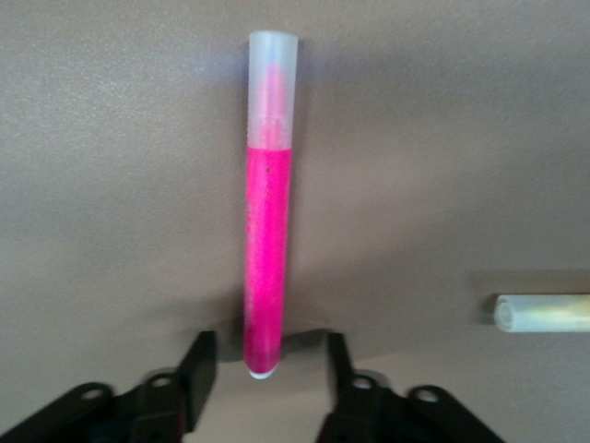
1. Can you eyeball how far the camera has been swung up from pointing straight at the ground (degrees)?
19 degrees
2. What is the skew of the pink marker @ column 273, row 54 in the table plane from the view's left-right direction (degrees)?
87 degrees
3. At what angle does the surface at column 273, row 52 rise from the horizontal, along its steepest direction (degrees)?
4 degrees
